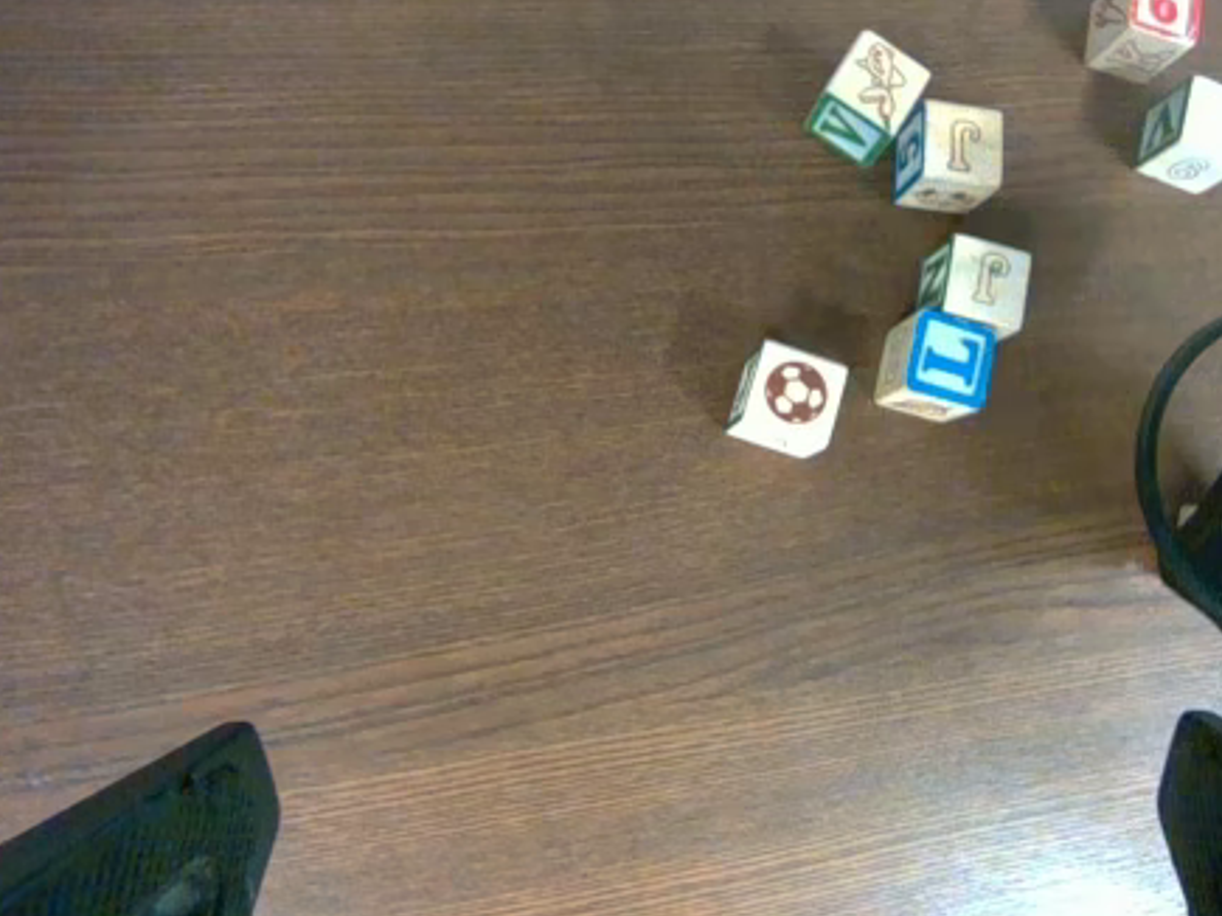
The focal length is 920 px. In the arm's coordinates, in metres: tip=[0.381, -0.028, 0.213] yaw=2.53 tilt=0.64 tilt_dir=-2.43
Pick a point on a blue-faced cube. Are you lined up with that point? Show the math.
Blue-faced cube: pixel (936, 363)
Going straight down, the gripper lands at: (604, 647)
Offset right in the picture ≈ 0.110 m
Offset up in the picture ≈ 0.097 m
Picture right, in the arm's axes = (cos(yaw), sin(yaw)) = (cos(2.53), sin(2.53)) = (-0.819, 0.574)
Picture up, in the arm's axes = (-sin(yaw), cos(yaw)) = (-0.574, -0.819)
Move = offset right × picture right + offset up × picture up = 0.110 × (-0.819, 0.574) + 0.097 × (-0.574, -0.819) = (-0.146, -0.016) m
Target = tip + move = (0.381, -0.028) + (-0.146, -0.016) = (0.235, -0.044) m
Distance to move = √((-0.146)² + (-0.016)²) = 0.147 m
Lined up (within 0.02 m)? 0.147 ≥ 0.02, so no
